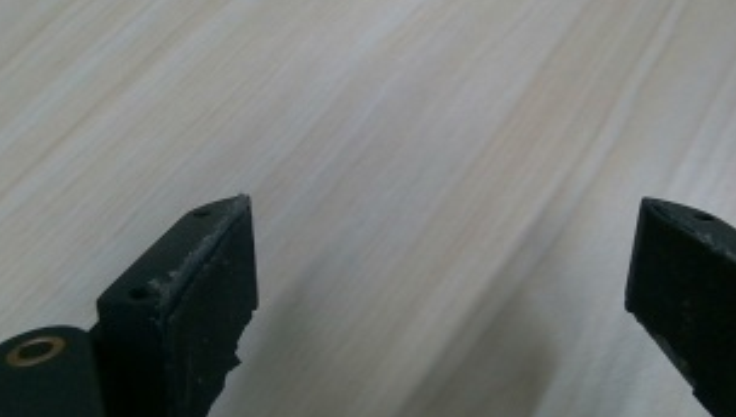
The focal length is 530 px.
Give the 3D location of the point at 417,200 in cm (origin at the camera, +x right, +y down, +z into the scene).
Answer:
(1.3, -0.2, 13.1)

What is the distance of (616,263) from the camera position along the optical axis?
0.13 meters

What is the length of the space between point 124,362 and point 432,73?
0.11 metres

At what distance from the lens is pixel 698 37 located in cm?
15.2

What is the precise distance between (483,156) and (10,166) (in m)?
0.12

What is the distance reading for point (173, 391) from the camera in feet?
0.21

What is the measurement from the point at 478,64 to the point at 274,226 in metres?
0.07

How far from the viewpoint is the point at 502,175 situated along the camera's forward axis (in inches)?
5.28

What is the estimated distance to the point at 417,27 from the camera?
0.15 m

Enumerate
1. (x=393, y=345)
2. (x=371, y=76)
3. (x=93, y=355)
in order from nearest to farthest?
(x=93, y=355) < (x=393, y=345) < (x=371, y=76)

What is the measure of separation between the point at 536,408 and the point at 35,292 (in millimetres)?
113

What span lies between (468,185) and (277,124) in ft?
0.17

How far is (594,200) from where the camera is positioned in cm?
13.2

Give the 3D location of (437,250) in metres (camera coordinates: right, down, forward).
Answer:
(0.017, 0.010, 0.127)

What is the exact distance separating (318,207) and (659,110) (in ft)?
0.32

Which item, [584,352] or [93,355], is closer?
[93,355]

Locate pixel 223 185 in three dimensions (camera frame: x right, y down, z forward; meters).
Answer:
(-0.035, -0.006, 0.131)

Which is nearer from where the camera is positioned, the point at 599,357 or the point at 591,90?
the point at 599,357

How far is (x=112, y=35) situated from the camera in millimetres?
145

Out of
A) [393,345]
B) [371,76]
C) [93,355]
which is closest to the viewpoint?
[93,355]

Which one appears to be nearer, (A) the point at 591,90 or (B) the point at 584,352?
(B) the point at 584,352

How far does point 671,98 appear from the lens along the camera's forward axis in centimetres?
14.4

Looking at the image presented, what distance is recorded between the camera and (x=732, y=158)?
138 mm
